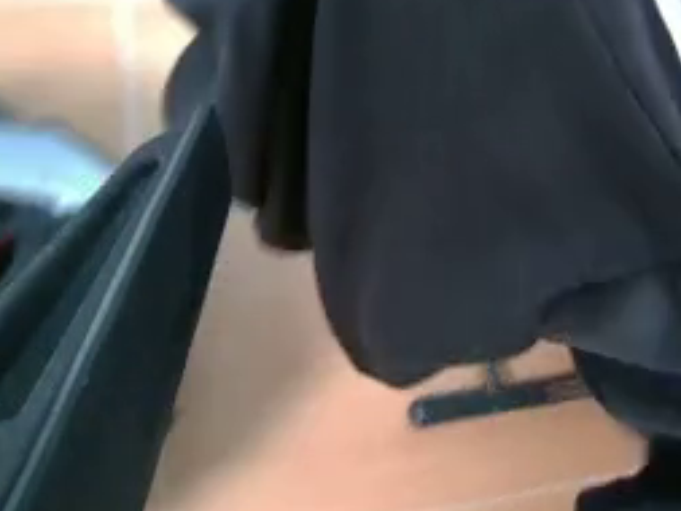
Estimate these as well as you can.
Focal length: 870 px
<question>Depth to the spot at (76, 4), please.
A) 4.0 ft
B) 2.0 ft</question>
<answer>A</answer>
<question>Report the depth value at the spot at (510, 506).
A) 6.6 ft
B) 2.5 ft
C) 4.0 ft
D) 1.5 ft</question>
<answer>C</answer>
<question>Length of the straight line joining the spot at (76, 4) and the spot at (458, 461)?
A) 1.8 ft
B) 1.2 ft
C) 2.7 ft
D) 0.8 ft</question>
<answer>C</answer>
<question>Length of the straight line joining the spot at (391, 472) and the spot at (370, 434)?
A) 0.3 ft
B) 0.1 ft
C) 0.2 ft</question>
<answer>C</answer>
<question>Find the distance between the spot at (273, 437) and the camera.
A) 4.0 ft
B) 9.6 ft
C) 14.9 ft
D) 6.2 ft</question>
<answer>A</answer>
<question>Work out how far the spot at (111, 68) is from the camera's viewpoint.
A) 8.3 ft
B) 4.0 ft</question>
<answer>B</answer>
